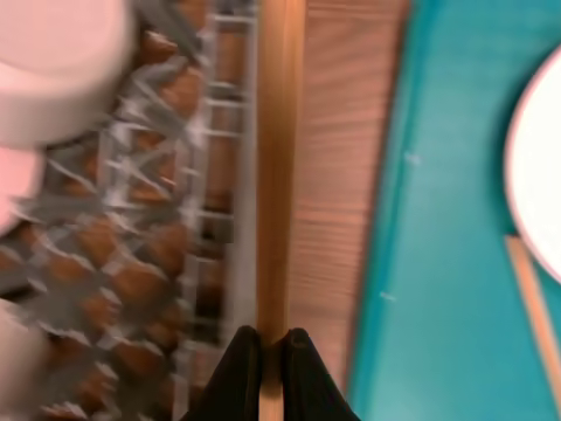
1. What depth does the camera see the surface at (387, 305) at? Tell me briefly.
Approximately 0.259 m.
2. how far the surface at (465, 326) from the thin wooden chopstick at (279, 176)
Tell me briefly.
About 0.239 m, straight-line.
3. Tell me how far into the scene the grey bowl at (15, 59) sits, measured from the camera. Tell me briefly.
0.153 m or so.
4. Report the depth value at the surface at (423, 215). Tell me briefly.
Depth: 0.254 m.
5. camera to the thin wooden chopstick at (279, 176) distance pls
Tell me briefly.
It's roughly 0.072 m from the lens.
